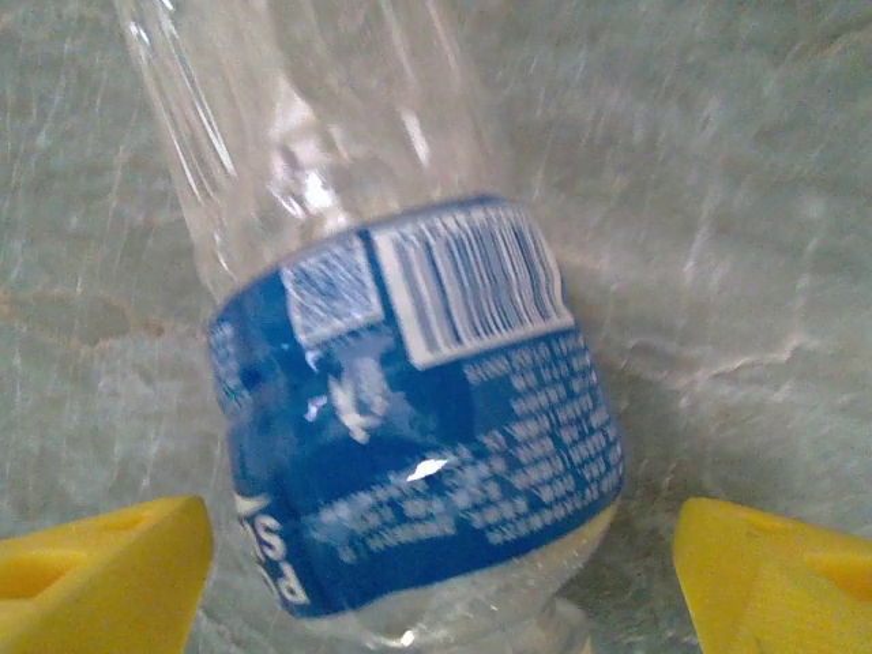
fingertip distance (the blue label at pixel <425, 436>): 3 centimeters
